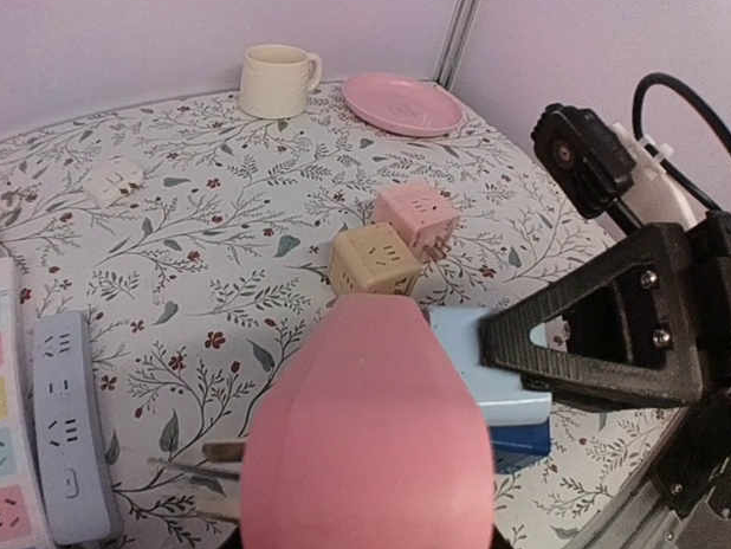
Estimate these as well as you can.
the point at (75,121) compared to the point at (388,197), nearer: point at (388,197)
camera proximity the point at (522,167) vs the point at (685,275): point at (685,275)
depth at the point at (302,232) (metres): 0.40
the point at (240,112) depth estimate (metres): 0.53
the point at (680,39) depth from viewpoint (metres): 0.37
